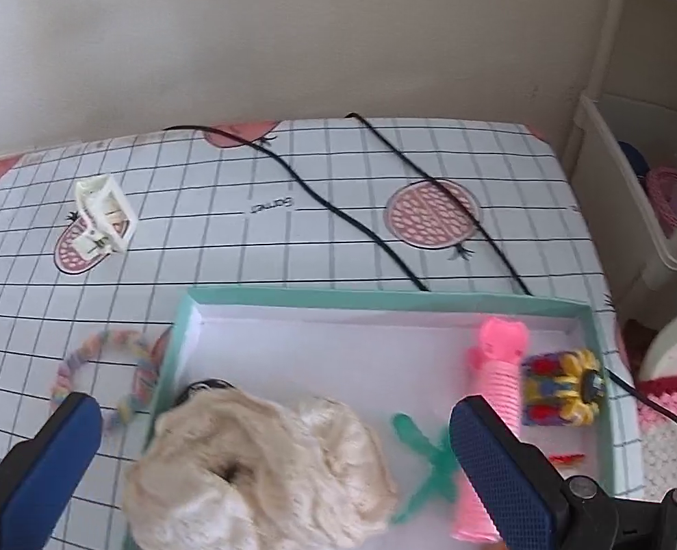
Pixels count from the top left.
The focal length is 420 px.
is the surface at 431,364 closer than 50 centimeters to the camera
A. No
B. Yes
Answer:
B
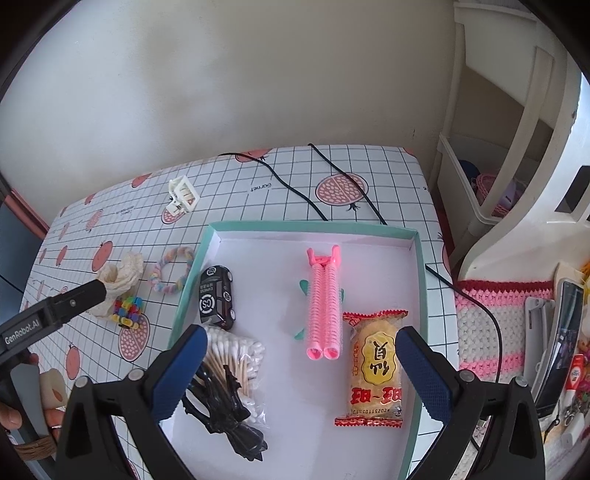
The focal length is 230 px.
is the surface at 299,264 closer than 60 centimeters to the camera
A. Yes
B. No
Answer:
A
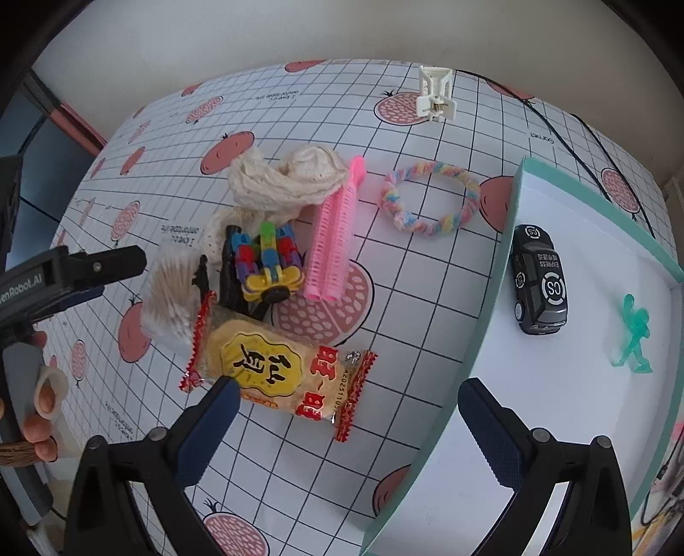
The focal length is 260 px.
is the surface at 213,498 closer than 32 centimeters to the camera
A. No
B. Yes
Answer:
B
